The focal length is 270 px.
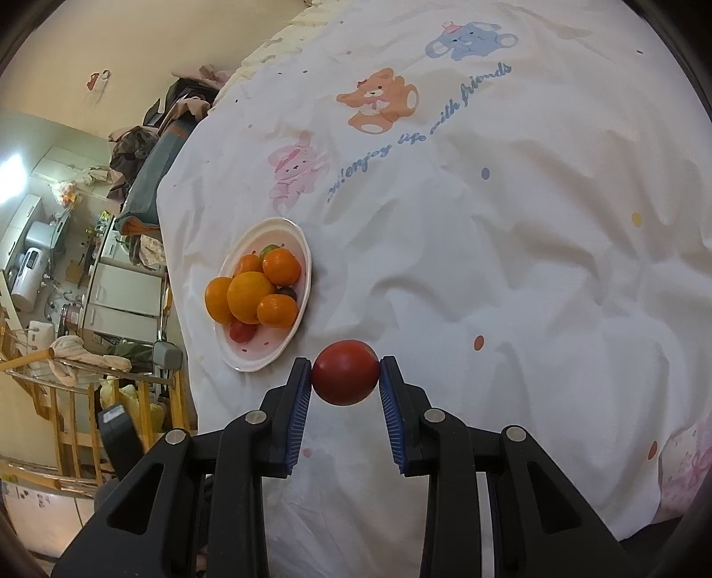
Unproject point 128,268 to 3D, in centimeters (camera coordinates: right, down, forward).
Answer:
(-214.8, -27.1, 209.5)

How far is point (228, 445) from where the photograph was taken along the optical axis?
0.062 metres

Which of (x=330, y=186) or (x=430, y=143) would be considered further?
(x=330, y=186)

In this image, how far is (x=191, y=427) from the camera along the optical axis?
129.4 centimetres

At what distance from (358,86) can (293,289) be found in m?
0.307

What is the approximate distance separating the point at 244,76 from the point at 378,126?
739mm

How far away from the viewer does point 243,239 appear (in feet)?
1.227

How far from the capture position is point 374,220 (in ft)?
0.809

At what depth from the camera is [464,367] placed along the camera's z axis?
0.170 metres

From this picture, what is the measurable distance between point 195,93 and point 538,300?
4.553 ft

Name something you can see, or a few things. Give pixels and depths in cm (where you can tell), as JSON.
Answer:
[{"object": "white sheet", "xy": [490, 267], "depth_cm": 18.0}, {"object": "plate", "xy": [269, 344]}, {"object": "oranges", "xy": [249, 297], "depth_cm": 29.2}, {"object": "red tomato", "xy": [345, 372], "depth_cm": 11.6}]

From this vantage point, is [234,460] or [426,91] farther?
[426,91]

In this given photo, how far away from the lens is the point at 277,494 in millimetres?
236

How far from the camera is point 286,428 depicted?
0.074 meters

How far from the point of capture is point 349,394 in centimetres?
11.7

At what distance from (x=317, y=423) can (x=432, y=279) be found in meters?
0.170

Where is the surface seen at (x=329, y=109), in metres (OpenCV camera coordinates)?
(-0.023, -0.274, 0.335)

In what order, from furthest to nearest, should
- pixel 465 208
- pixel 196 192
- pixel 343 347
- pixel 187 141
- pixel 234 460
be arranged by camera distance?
1. pixel 187 141
2. pixel 196 192
3. pixel 465 208
4. pixel 343 347
5. pixel 234 460
